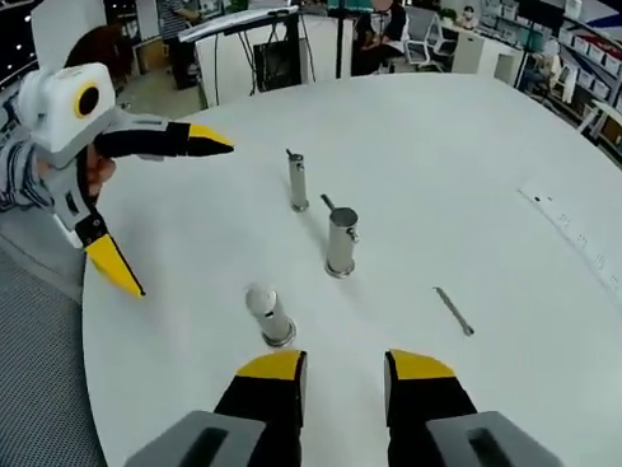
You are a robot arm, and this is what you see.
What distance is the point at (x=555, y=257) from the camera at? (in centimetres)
Around 22.4 centimeters
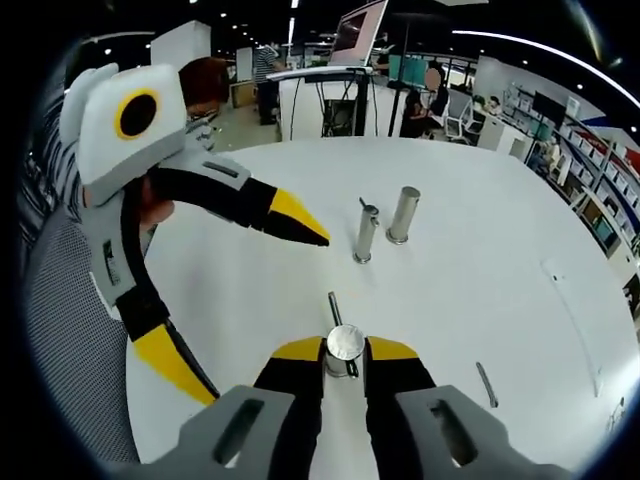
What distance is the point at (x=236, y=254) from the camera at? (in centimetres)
Around 21.3 centimeters
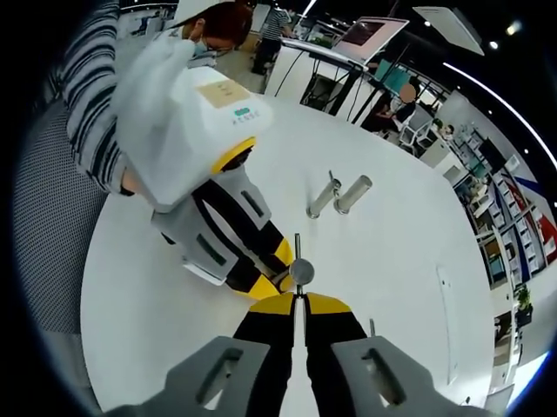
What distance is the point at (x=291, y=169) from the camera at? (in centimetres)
Around 27.5 centimeters
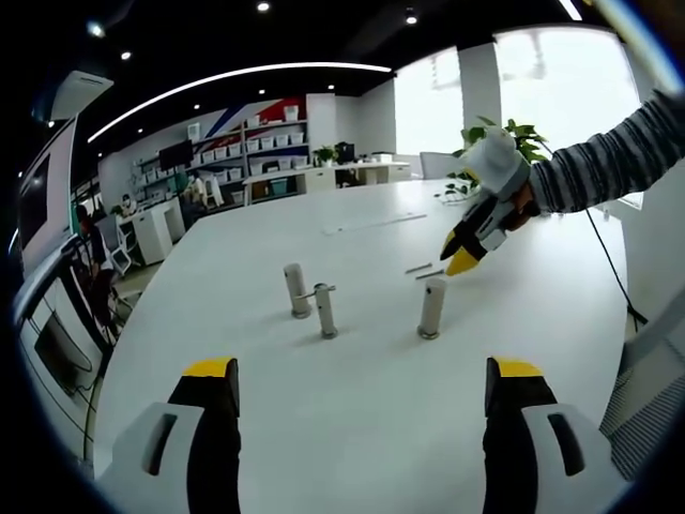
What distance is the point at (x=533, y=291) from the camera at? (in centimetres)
Around 26.9 centimeters
